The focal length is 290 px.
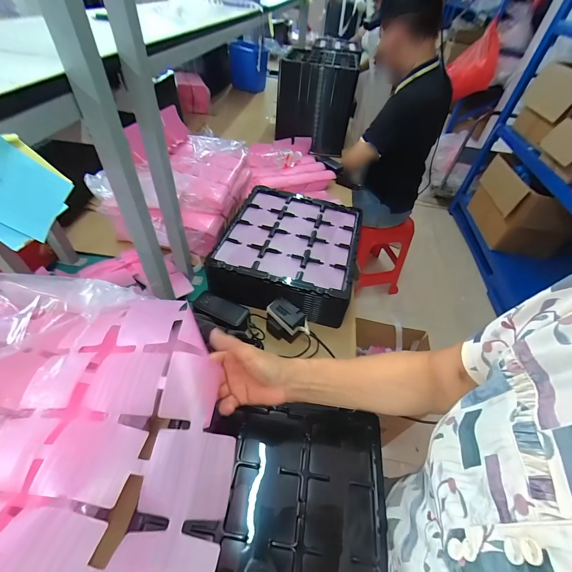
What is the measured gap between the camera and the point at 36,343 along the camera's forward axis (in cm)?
42.9

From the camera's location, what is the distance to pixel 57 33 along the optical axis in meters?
0.303

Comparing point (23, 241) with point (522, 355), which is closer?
point (522, 355)

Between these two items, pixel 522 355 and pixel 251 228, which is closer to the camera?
pixel 522 355

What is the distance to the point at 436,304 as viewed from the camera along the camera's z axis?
5.574 ft

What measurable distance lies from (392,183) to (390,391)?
1129mm

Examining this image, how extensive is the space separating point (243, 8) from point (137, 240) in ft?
3.927

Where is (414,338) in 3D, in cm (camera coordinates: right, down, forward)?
(45.6, 18.5, 101.9)

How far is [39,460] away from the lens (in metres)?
0.295

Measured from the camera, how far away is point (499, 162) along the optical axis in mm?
1690

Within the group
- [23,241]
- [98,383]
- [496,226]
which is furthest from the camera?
[496,226]

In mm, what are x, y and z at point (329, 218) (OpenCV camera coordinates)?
(121, -189, 804)

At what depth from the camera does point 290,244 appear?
0.719m

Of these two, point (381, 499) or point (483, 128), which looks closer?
point (381, 499)

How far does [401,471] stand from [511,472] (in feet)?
3.723

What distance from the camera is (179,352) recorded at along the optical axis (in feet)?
1.129

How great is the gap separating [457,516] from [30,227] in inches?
18.42

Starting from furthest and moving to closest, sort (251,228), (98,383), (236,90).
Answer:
1. (236,90)
2. (251,228)
3. (98,383)

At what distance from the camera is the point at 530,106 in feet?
4.790

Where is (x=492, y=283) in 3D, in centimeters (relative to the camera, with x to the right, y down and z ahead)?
(122.9, -1.7, 171.2)

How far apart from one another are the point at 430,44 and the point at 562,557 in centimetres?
159.5

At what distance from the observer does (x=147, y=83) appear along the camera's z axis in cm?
44.9

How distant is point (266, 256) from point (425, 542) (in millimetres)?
547
